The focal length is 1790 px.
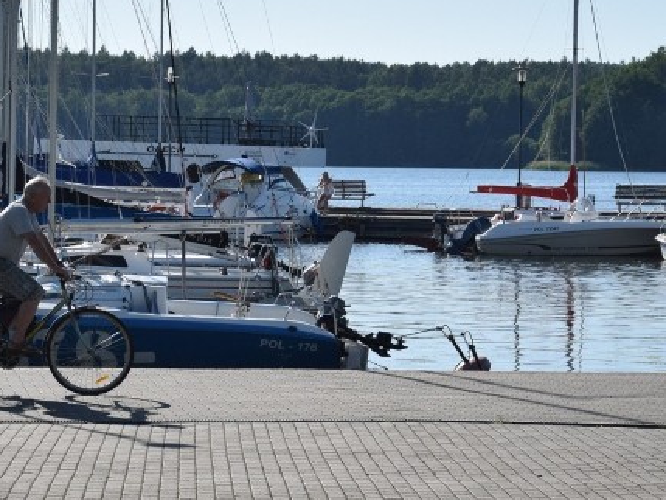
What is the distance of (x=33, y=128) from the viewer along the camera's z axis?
34.7m

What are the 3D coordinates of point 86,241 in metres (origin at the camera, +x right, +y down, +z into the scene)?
(-4.26, -0.15, 30.77)

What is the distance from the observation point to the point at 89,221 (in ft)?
96.5

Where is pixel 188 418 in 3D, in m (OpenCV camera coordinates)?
(-1.00, 1.16, 12.32)

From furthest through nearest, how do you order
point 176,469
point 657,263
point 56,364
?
1. point 657,263
2. point 56,364
3. point 176,469

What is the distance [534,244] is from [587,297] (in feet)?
47.5

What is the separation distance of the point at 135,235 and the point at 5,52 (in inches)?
211

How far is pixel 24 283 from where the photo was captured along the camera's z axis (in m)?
13.7

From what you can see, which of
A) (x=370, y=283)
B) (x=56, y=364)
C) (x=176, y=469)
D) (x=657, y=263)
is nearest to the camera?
(x=176, y=469)

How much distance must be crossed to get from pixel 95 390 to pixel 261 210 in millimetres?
49882

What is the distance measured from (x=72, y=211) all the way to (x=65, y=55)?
16.1 meters

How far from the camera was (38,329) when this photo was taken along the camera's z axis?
13779 millimetres

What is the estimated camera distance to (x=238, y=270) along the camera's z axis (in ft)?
97.8

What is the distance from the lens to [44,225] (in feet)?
73.0

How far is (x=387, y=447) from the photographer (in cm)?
1117

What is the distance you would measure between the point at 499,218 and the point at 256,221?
110ft

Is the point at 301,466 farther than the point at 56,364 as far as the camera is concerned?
No

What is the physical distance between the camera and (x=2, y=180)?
26724 mm

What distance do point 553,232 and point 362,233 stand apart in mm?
12107

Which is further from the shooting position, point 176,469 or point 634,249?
point 634,249

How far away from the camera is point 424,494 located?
9553 mm

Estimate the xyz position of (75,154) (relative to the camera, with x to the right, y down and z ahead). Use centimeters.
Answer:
(-971, -360, 6715)
